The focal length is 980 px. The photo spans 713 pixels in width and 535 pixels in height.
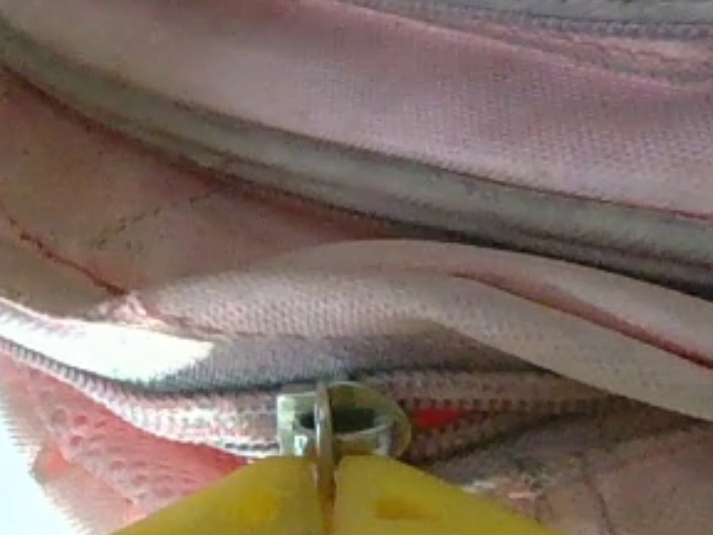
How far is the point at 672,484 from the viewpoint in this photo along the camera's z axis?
0.353ft

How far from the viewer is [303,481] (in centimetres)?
8.6

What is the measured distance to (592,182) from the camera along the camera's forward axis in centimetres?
11.5

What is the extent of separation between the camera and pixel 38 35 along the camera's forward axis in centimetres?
14.3

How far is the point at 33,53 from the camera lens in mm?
143

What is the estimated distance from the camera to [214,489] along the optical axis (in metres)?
0.085

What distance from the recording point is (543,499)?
0.357 ft

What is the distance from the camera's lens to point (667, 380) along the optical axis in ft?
0.335
